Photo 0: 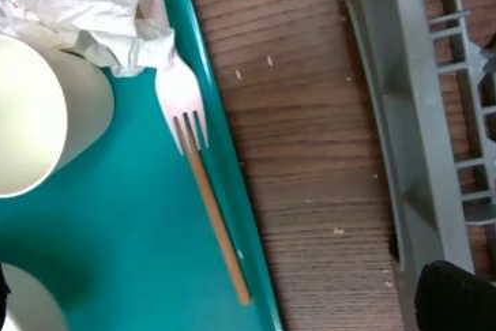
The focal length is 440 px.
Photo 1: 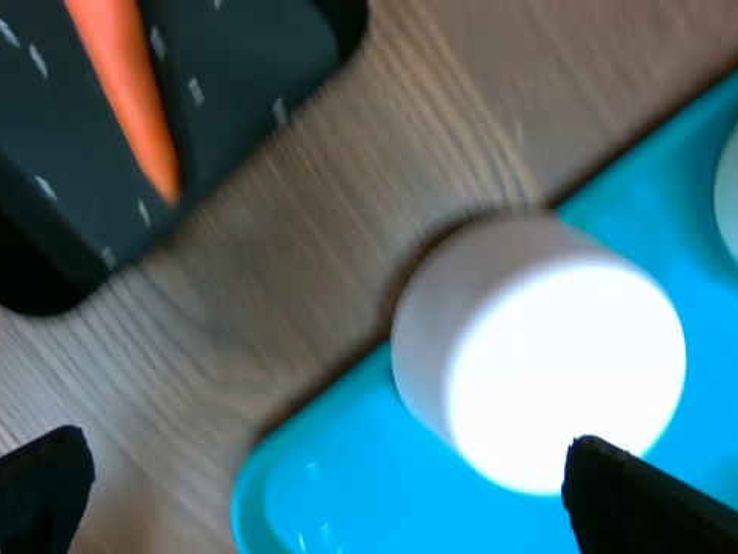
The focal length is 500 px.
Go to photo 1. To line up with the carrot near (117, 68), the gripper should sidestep left.
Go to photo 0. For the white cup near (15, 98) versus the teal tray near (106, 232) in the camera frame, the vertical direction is up.
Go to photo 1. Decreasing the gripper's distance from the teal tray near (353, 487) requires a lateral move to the right.
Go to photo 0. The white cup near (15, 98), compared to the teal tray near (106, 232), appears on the left side in the image.
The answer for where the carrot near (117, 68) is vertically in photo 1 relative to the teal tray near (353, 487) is up.
